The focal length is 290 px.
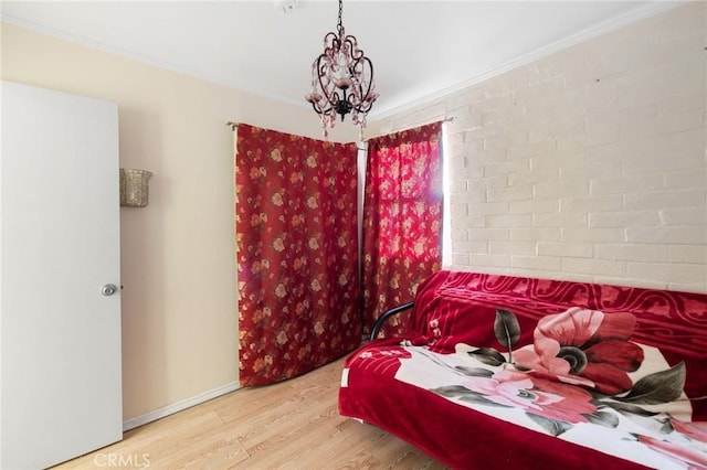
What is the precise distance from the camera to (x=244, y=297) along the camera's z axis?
2102 mm

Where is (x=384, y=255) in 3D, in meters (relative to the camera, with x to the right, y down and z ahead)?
(0.29, 0.19, 2.64)

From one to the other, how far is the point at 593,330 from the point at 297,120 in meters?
2.52

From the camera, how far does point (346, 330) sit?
8.96 ft

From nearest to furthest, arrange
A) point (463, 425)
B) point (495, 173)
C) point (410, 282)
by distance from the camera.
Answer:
point (463, 425)
point (495, 173)
point (410, 282)

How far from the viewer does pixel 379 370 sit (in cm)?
155

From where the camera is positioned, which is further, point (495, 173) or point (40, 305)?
point (495, 173)

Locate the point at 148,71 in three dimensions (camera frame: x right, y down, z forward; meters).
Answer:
(-1.33, -1.06, 1.84)

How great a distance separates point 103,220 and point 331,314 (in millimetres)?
1772

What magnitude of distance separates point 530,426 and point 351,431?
3.29 ft

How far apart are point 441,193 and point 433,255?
1.64 ft

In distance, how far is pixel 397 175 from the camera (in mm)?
2531

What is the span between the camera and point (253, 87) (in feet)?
7.39

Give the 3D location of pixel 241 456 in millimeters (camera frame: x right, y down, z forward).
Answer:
(-597, 1179, 1518)

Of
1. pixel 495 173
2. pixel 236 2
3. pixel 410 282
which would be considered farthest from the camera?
pixel 410 282

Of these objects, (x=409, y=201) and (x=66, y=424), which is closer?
(x=66, y=424)

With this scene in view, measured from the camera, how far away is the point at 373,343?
6.16 feet

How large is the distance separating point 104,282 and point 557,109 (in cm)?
287

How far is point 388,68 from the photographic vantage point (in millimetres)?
2059

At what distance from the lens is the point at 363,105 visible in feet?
4.07

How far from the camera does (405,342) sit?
1.95 m

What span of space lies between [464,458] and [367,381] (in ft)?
1.80

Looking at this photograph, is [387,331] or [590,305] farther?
[387,331]
